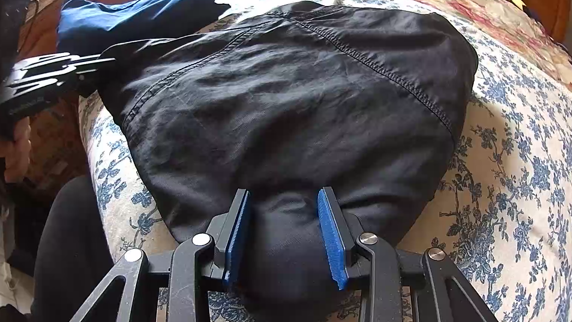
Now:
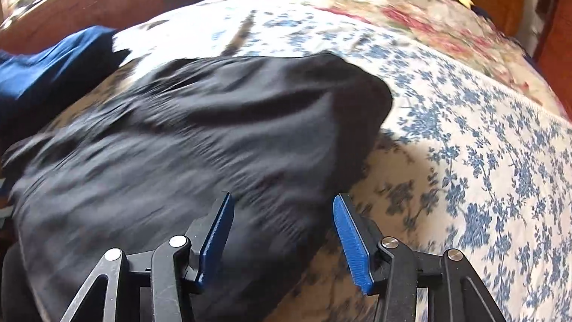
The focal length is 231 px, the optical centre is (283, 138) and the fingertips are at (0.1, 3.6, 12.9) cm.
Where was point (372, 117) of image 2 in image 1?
[469, 72]
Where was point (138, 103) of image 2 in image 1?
[288, 23]
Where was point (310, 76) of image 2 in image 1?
[431, 26]
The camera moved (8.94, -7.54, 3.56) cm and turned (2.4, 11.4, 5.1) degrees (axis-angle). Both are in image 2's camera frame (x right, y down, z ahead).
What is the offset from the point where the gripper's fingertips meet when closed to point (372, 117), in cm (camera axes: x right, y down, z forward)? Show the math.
Match in image 1: (469, 72)
Lens distortion: too large to triangulate
Depth ≈ 20.6 cm
Right of the camera ≈ 8.4 cm
Down from the camera ≈ -2.0 cm
From the fingertips = (right, down, depth) − fingertips = (8.4, -2.0, 20.6) − (0.1, 3.6, 12.9) = (8.3, -5.6, 7.7) cm
If I closed now, would that point be between the fingertips? no
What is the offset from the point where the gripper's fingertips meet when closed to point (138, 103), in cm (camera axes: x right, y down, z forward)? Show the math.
Match in image 1: (288, 23)
Lens distortion: too large to triangulate
Depth ≈ 19.0 cm
Right of the camera ≈ -14.0 cm
Down from the camera ≈ -3.4 cm
From the fingertips = (right, down, depth) − fingertips = (-14.0, -3.4, 19.0) − (0.1, 3.6, 12.9) = (-14.1, -7.0, 6.1) cm
If I closed now, would that point be between the fingertips? no
